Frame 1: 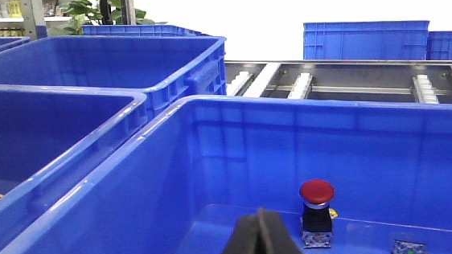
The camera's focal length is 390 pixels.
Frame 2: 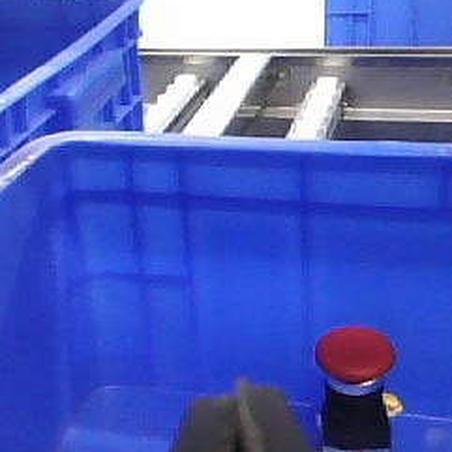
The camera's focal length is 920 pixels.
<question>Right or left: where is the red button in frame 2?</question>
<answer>right</answer>
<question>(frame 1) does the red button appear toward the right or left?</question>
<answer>right</answer>
